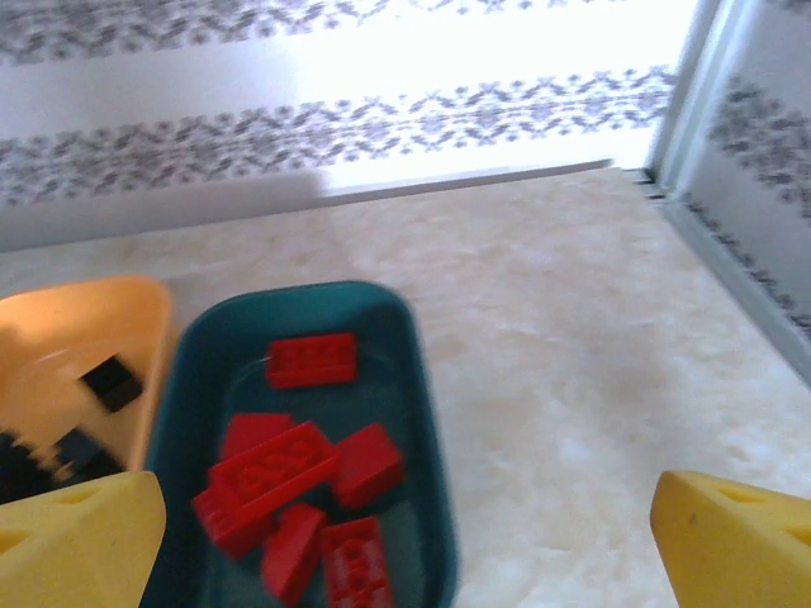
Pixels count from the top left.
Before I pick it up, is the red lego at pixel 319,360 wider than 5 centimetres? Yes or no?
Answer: no
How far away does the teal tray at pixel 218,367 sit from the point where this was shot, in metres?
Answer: That's 0.372 metres.
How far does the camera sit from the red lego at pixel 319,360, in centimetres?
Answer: I'd estimate 37.7 centimetres.
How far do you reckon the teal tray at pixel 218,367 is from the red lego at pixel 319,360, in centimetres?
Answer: About 7.5 centimetres, straight-line.
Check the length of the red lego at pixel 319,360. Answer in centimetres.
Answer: 6.5 centimetres.
